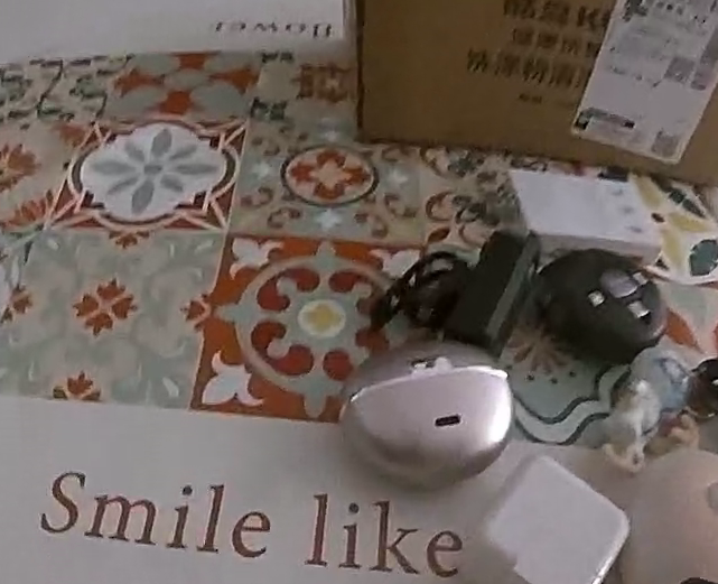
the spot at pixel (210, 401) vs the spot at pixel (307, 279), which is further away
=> The spot at pixel (307, 279)
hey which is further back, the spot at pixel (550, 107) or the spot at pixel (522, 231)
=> The spot at pixel (550, 107)
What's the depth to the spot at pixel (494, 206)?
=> 13.6 in
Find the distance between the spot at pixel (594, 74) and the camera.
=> 13.0 in
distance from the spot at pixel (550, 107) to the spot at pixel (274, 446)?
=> 9.1 in
